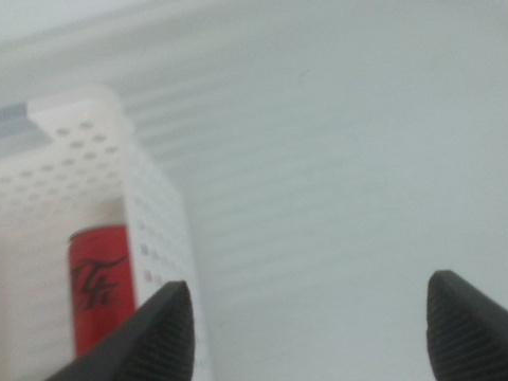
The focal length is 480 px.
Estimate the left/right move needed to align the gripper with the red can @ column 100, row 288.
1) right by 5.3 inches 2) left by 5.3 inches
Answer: 2
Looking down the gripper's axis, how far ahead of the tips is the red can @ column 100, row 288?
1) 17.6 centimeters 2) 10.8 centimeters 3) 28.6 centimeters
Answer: 1
